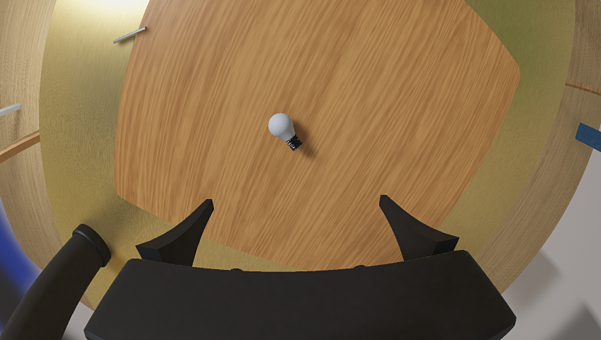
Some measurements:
farther target (the spot at 472,236, the spot at 147,201):
the spot at 472,236
the bulb @ 284,130 camera depth:
7.3in
the spot at 79,190 distance from lens:
8.9in
foreground pick, the spot at 208,60 vs the spot at 363,123:
the spot at 208,60
the spot at 305,32 observed depth:
6.6in
